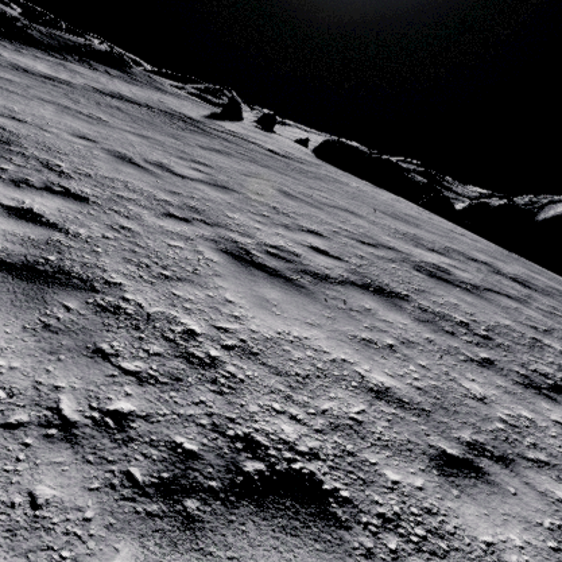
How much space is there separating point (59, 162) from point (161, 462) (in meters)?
5.37

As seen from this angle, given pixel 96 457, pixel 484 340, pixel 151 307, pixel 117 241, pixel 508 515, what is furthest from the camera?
pixel 484 340

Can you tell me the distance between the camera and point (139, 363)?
2464 millimetres

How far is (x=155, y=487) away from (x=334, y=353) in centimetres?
210

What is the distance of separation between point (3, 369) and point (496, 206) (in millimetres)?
30368

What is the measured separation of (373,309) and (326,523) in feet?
10.7

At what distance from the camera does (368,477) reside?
2.38m

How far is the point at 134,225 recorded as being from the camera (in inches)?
181

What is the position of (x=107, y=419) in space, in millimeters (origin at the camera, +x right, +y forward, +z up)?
(-831, 1976, -662)

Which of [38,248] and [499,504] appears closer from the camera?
[499,504]

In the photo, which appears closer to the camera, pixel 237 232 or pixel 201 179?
pixel 237 232

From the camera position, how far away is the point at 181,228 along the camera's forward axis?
202 inches

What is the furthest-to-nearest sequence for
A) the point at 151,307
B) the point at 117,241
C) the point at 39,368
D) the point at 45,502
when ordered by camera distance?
the point at 117,241 → the point at 151,307 → the point at 39,368 → the point at 45,502

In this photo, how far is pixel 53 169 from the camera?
213 inches

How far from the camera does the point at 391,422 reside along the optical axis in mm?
2987

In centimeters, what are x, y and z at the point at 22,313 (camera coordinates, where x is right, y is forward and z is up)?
(-156, 243, -20)

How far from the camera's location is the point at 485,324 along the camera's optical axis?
6162mm

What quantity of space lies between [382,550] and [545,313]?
769cm

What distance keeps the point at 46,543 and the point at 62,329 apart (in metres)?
1.33

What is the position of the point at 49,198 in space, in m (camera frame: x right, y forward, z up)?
(-2.48, 4.35, 0.88)

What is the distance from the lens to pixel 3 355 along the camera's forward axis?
2.07m

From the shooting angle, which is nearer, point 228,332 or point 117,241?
point 228,332

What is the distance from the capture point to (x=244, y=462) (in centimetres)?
210
